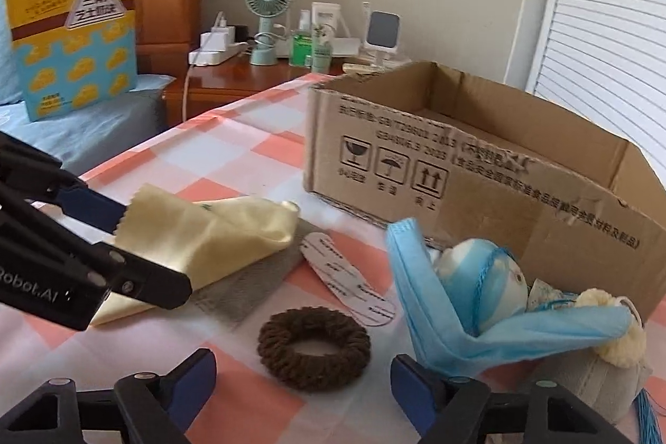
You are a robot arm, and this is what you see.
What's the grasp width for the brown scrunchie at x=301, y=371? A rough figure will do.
5 cm
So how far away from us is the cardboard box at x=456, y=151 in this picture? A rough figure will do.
19 cm
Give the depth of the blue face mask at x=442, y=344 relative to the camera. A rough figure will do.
12 cm
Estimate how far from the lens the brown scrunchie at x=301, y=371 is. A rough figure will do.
15 cm
